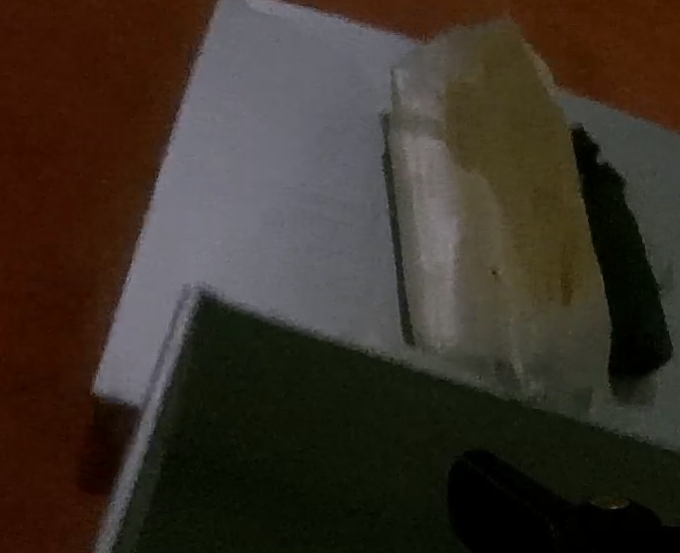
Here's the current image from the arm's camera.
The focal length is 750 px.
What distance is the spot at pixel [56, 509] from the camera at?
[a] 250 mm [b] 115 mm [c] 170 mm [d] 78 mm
a

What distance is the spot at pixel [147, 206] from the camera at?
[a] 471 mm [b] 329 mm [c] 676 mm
b

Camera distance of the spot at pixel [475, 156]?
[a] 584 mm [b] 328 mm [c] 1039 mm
b

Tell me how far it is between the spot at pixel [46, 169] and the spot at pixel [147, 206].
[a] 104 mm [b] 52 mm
b

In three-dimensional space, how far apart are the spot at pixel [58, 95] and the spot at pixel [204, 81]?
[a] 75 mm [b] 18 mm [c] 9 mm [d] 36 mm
a

